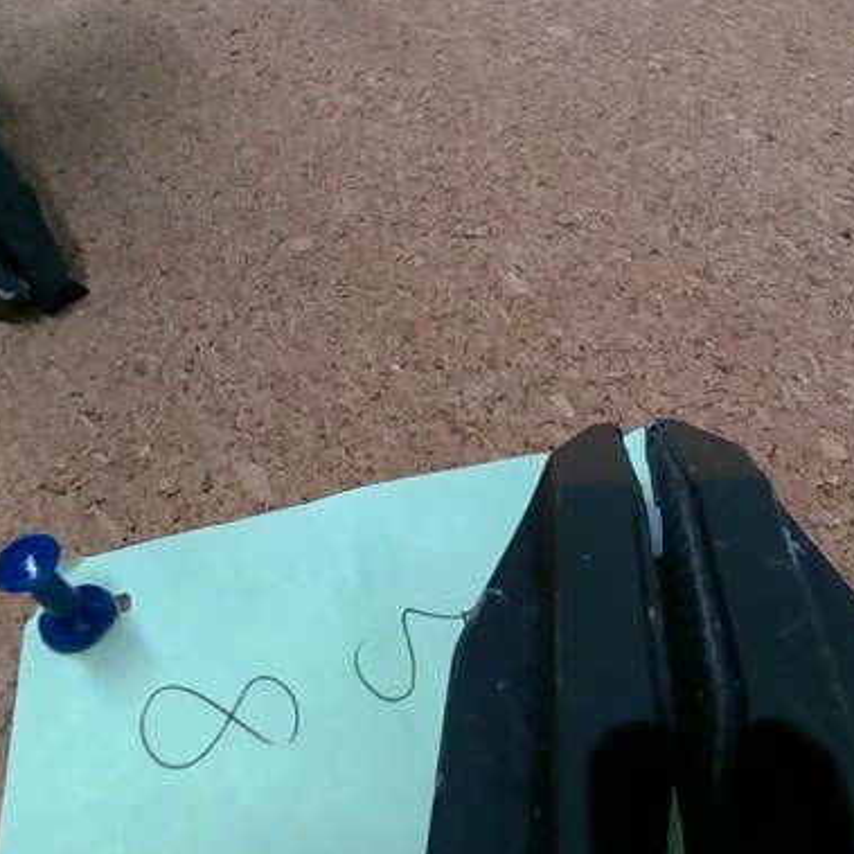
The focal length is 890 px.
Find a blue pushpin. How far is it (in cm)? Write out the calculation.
Location: (79, 614)
Edge pixels: (7, 546), (99, 639)
Apparent span = √((99 - 7)² + (639 - 546)²) = 131 px
True span ≈ 1.4 cm
Distance from the camera = focal length · true span / apparent span = 890 · 1.4 / 131 = 9.5 cm
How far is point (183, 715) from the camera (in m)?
0.09
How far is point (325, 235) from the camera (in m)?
0.15
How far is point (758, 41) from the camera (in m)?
0.20
